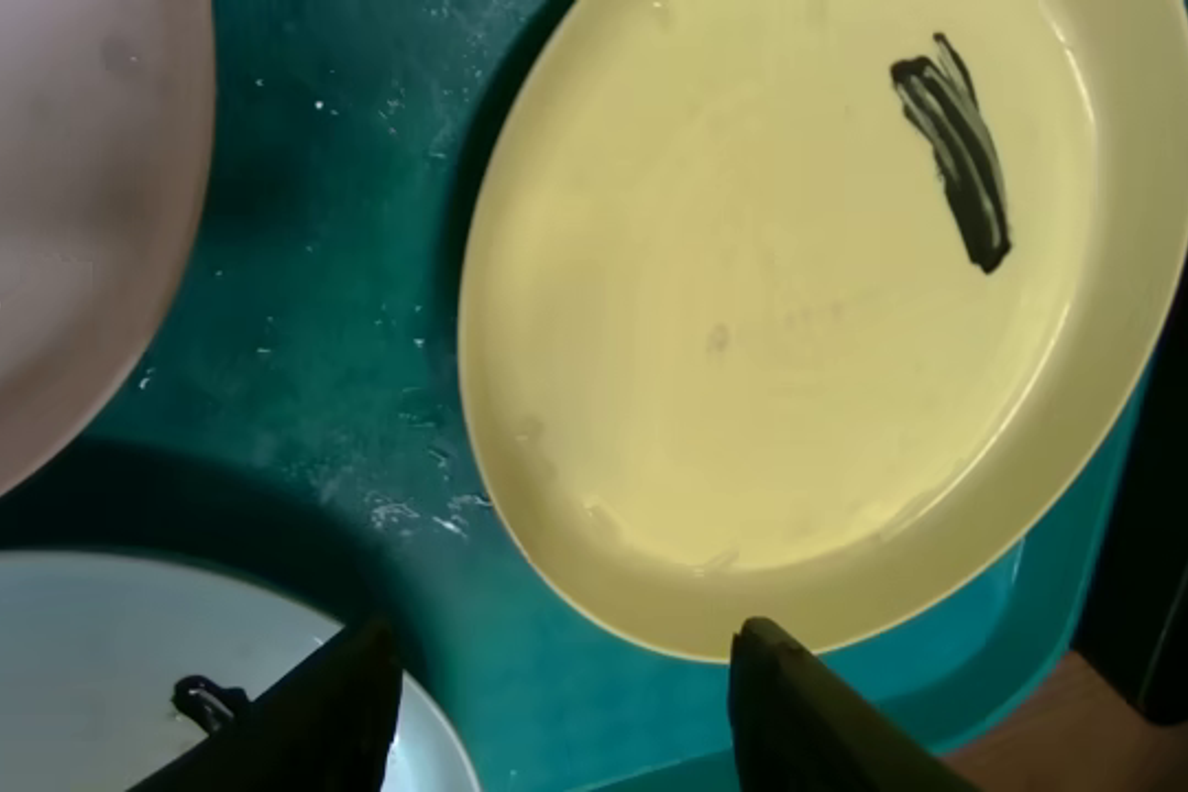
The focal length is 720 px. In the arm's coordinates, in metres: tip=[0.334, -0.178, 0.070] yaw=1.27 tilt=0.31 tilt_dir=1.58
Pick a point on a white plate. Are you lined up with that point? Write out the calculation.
White plate: pixel (27, 650)
Where the gripper would land: (479, 467)
Gap right in the image ≈ -0.092 m
Gap up in the image ≈ -0.035 m
Image right, in the arm's axes = (cos(yaw), sin(yaw)) = (cos(1.27), sin(1.27)) = (0.296, 0.955)
Image up, in the arm's axes = (-sin(yaw), cos(yaw)) = (-0.955, 0.296)
Move = gap right × image right + gap up × image up = -0.092 × (0.296, 0.955) + (-0.035) × (-0.955, 0.296) = (0.006, -0.098) m
Goal = tip + move = (0.334, -0.178) + (0.006, -0.098) = (0.340, -0.276) m
Length of the move = √(0.006² + (-0.098)²) = 0.098 m
Lined up (within 0.02 m)? 0.098 ≥ 0.02, so no
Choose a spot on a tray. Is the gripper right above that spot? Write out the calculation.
Tray: pixel (271, 463)
Where the gripper would land: (479, 467)
Gap right in the image ≈ -0.041 m
Gap up in the image ≈ -0.002 m
Image right, in the arm's axes = (cos(yaw), sin(yaw)) = (cos(1.27), sin(1.27)) = (0.296, 0.955)
Image up, in the arm's axes = (-sin(yaw), cos(yaw)) = (-0.955, 0.296)
Move = gap right × image right + gap up × image up = -0.041 × (0.296, 0.955) + (-0.002) × (-0.955, 0.296) = (-0.010, -0.040) m
Goal = tip + move = (0.334, -0.178) + (-0.010, -0.040) = (0.324, -0.218) m
Length of the move = √((-0.010)² + (-0.040)²) = 0.041 m
Lined up (within 0.02 m)? 0.041 ≥ 0.02, so no
